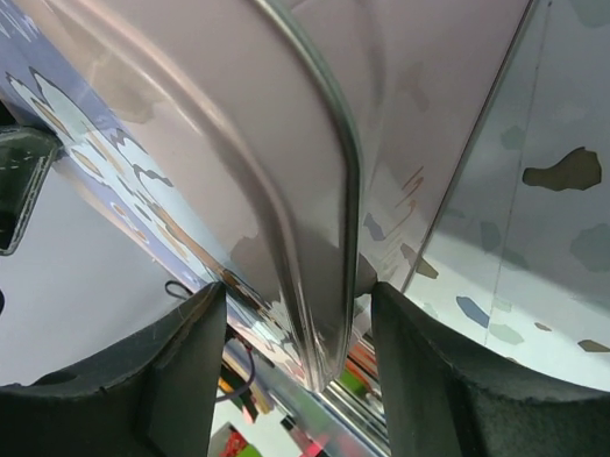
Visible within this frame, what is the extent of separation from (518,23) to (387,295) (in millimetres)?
72

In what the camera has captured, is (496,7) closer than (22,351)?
Yes

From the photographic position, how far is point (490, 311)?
0.522 ft

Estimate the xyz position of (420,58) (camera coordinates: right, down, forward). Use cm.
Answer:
(1.9, -2.8, 7.6)

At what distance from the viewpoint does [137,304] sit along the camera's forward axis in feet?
2.978

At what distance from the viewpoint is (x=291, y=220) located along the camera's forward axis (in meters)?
0.081

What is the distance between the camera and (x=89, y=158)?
0.158 metres

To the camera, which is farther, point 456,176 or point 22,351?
point 22,351

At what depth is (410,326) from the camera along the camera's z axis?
0.329 ft

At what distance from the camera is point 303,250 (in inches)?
3.53

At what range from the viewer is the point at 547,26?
83mm

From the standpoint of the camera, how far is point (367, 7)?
65mm

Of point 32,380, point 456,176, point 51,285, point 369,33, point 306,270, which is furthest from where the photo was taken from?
point 32,380

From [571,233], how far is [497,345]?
0.244 feet

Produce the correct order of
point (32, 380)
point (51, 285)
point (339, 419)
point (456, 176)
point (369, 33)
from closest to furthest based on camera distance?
point (369, 33) < point (456, 176) < point (339, 419) < point (51, 285) < point (32, 380)

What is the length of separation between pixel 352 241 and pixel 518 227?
0.174 ft

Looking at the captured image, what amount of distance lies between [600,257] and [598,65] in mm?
49

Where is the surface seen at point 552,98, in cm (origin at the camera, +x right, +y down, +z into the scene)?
(4.9, -2.6, 9.1)

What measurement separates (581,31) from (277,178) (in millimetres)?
59

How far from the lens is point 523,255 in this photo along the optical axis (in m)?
0.128

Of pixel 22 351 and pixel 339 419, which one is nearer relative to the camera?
pixel 339 419

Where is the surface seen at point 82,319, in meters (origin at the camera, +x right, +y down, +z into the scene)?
(-0.406, 0.166, 0.825)

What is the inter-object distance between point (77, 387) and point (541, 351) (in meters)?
0.144
